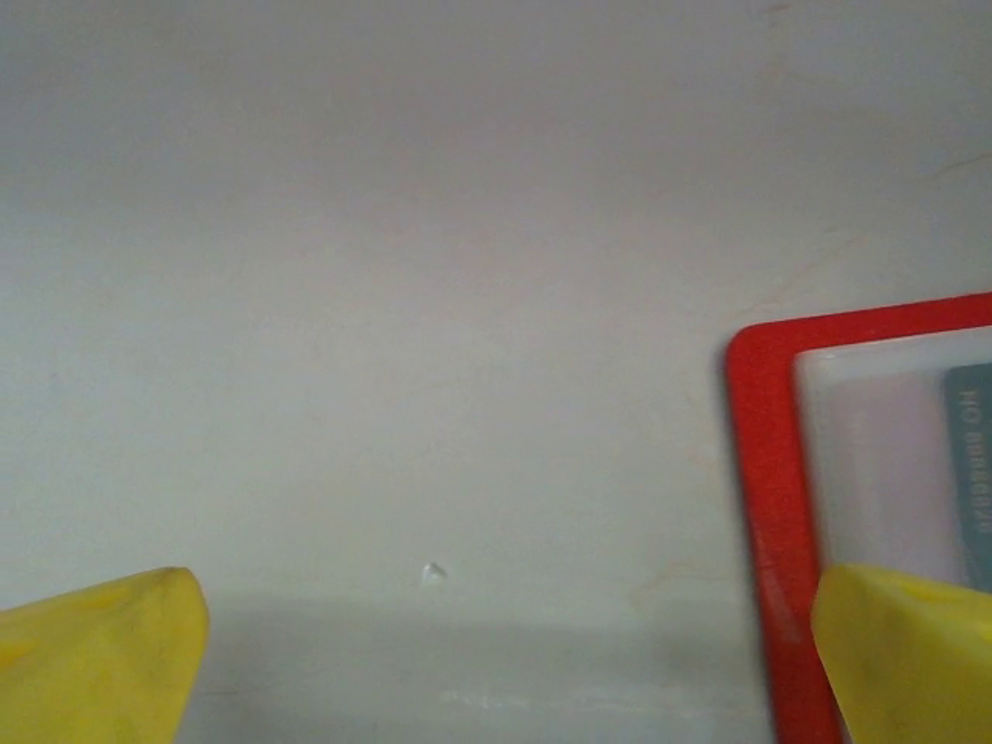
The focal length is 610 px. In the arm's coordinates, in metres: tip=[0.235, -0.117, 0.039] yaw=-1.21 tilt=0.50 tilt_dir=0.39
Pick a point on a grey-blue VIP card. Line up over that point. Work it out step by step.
Grey-blue VIP card: at (966, 383)
Spot straight below the gripper: (509, 555)
Gap right in the picture ≈ 0.088 m
Gap up in the picture ≈ 0.032 m
Picture right, in the arm's axes = (cos(yaw), sin(yaw)) = (cos(-1.21), sin(-1.21)) = (0.353, -0.936)
Picture up, in the arm's axes = (-sin(yaw), cos(yaw)) = (0.936, 0.353)
Move = gap right · picture right + gap up · picture up = 0.088 · (0.353, -0.936) + 0.032 · (0.936, 0.353) = (0.061, -0.071) m
Target = tip + move = (0.235, -0.117) + (0.061, -0.071) = (0.296, -0.188) m
Distance to move = √(0.061² + (-0.071)²) = 0.094 m
Lined up already (within 0.02 m)? 0.094 ≥ 0.02, so no
